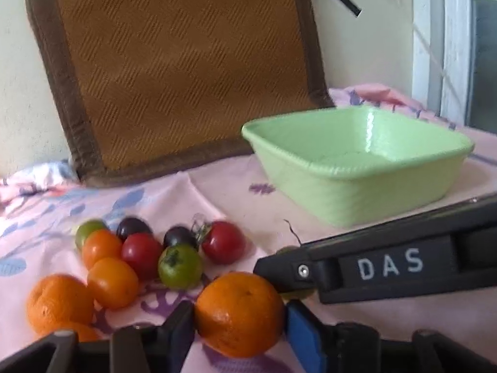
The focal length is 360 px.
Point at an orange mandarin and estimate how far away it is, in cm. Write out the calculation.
Position in the image: (239, 313)
Opposite edges: (195, 315), (284, 315)
Size in the image = 284 - 195 = 89 px
True size: about 3.6 cm
Depth = focal length * true size / size in the image = 360 * 3.6 / 89 = 14.6 cm
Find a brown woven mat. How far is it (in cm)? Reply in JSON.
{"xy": [173, 45], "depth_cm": 42.5}
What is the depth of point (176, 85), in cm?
45.0
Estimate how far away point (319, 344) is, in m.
0.107
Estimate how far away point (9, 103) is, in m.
0.378
